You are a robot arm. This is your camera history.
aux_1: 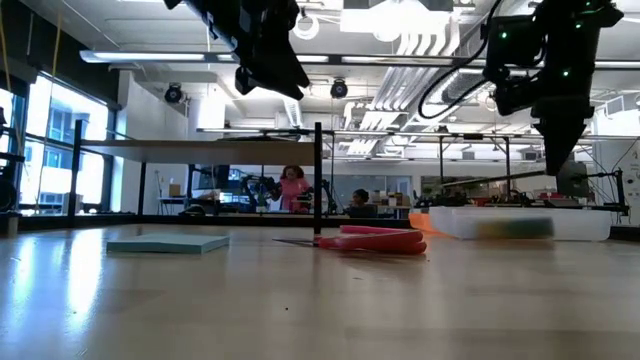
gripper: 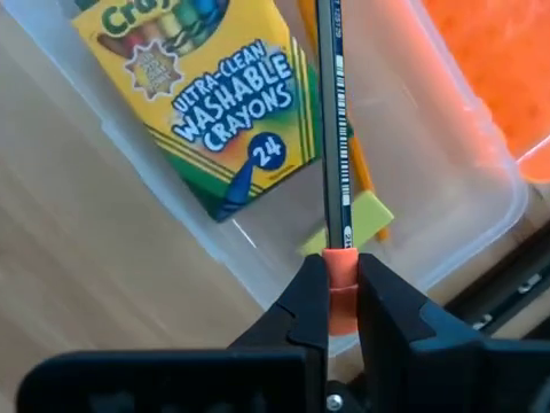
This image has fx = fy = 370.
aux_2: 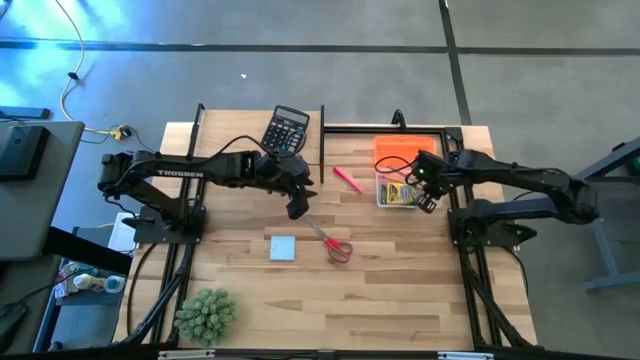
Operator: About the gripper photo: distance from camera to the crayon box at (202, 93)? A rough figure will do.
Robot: 157 mm
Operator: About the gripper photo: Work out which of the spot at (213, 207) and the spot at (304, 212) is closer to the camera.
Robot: the spot at (213, 207)
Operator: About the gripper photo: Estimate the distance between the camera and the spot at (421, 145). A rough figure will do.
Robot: 203 mm
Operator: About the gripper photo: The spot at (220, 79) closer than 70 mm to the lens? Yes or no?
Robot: no
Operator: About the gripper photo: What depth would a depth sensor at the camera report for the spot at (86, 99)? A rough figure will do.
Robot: 186 mm
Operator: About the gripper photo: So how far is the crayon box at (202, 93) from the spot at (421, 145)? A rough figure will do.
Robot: 121 mm
